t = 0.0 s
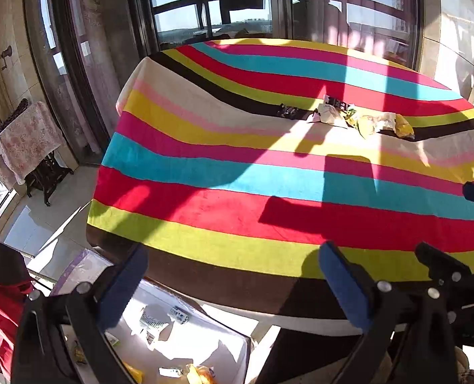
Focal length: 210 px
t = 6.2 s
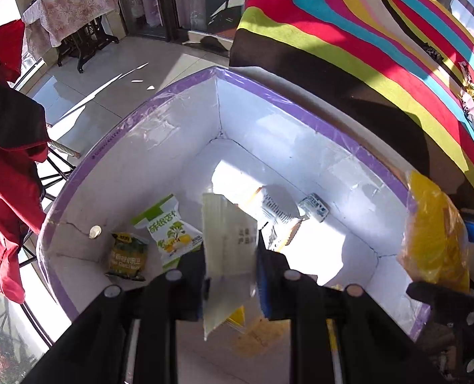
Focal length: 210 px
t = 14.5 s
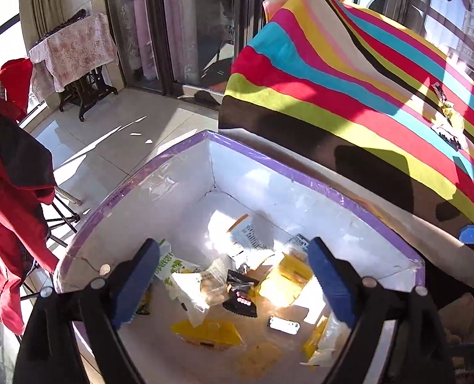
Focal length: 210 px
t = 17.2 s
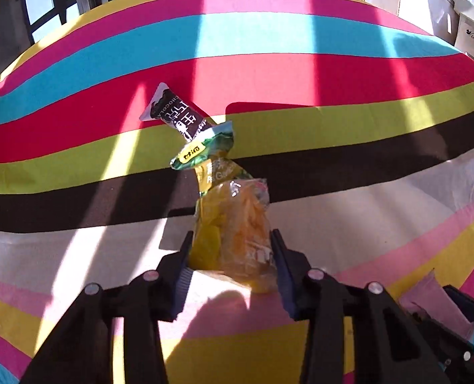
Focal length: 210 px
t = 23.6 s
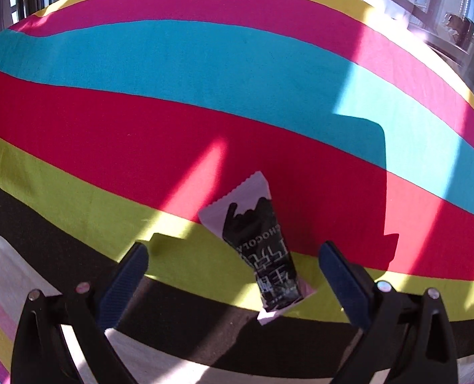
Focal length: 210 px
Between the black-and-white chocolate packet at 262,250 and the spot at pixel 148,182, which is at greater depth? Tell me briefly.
The more distant is the spot at pixel 148,182.

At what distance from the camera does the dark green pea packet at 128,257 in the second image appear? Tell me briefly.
Close to 20.5 cm.

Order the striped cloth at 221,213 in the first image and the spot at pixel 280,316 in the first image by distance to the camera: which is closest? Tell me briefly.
That would be the spot at pixel 280,316 in the first image.

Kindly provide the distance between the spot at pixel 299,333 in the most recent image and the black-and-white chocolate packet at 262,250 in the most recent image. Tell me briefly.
7.4 cm

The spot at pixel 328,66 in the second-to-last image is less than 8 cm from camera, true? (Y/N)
N

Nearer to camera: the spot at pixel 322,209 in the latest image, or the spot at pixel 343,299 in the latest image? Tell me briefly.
Going with the spot at pixel 343,299 in the latest image.

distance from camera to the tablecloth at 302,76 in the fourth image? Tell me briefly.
It's about 17.8 cm away.

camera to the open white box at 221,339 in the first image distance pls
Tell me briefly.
Approximately 27.2 cm.

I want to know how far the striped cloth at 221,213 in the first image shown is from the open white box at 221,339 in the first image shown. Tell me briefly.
Roughly 21.5 cm.

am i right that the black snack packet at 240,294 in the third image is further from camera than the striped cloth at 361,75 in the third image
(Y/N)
N

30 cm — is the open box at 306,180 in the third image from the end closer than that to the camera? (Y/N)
Y

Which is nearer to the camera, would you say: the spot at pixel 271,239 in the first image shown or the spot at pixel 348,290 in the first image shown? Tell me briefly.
Looks like the spot at pixel 348,290 in the first image shown.

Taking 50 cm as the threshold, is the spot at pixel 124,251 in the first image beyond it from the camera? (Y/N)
N

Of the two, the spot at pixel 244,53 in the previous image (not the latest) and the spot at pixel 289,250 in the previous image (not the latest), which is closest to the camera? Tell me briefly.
The spot at pixel 289,250 in the previous image (not the latest) is nearer the lens.

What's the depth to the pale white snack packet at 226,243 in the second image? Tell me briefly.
That's 8.5 cm.

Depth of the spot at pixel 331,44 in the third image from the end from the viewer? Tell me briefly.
29.4 cm.

